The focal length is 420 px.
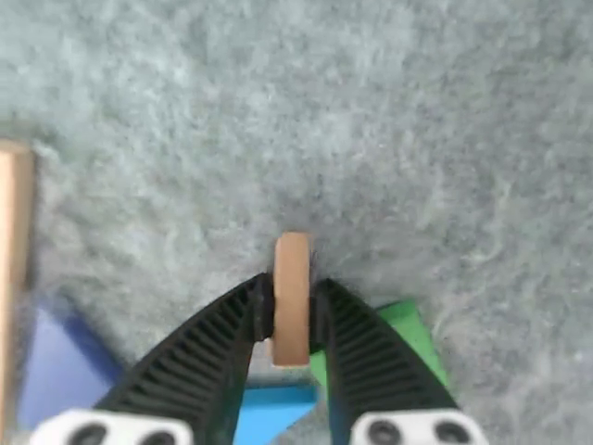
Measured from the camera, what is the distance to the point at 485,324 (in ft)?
0.410

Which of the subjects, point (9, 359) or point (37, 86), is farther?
point (9, 359)

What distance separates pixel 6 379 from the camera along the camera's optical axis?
0.126 metres

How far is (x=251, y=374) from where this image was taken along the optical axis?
132mm

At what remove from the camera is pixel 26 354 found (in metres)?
0.123

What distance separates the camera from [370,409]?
0.081 m

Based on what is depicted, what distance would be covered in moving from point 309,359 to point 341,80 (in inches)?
2.89

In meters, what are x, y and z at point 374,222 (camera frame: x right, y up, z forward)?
(0.019, 0.000, 0.113)

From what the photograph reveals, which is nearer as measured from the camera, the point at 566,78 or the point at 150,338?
the point at 566,78

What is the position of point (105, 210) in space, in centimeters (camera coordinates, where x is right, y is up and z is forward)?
(-5.3, 0.3, 11.1)

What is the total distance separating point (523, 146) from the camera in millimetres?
107

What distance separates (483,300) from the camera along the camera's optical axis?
12.2cm

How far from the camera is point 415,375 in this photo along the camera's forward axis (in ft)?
0.288

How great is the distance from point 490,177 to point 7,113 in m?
0.122

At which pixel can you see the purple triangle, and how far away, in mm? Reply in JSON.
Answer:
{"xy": [58, 364], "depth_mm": 121}

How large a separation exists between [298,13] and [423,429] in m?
0.089

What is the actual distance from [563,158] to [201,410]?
4.11 inches

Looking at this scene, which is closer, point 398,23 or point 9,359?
point 398,23
